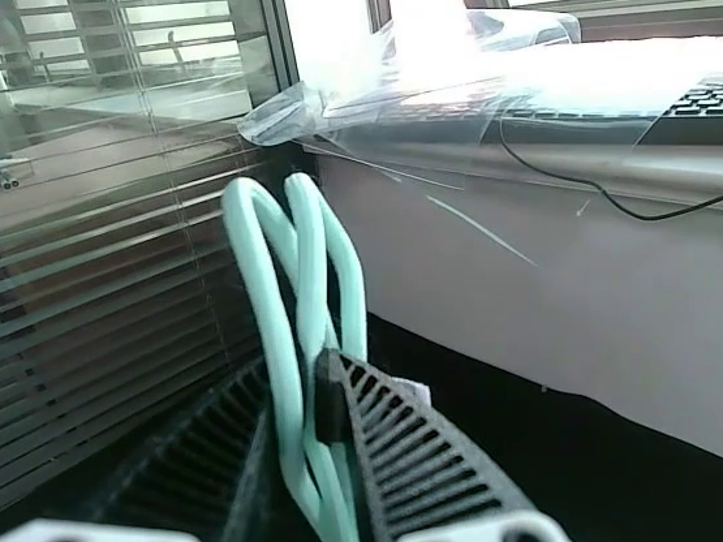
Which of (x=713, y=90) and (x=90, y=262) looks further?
(x=90, y=262)

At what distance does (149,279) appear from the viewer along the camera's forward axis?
65.7 centimetres

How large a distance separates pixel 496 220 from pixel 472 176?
0.05 meters

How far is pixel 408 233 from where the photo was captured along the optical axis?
64.8cm

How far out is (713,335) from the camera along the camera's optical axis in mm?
451

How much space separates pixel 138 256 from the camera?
2.105 ft

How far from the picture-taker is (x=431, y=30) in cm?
72.7

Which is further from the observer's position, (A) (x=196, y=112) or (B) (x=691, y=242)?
(A) (x=196, y=112)

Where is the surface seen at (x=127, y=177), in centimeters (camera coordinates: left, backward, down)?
(24.8, -61.4, -9.8)

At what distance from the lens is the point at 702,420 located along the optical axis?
0.49 m

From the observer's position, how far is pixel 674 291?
17.92 inches

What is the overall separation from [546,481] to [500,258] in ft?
0.67

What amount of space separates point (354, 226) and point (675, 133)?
0.37m

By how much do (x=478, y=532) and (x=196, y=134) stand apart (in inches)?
24.82

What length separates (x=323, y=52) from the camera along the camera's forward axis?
0.68 m

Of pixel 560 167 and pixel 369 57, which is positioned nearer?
pixel 560 167

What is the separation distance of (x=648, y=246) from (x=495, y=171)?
130 millimetres

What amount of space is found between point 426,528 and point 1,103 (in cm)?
57.8

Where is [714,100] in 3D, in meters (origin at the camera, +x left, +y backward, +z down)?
(-0.249, -0.428, -0.120)

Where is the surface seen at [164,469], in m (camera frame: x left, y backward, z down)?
(0.031, -0.092, 0.031)

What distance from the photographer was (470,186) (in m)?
0.55
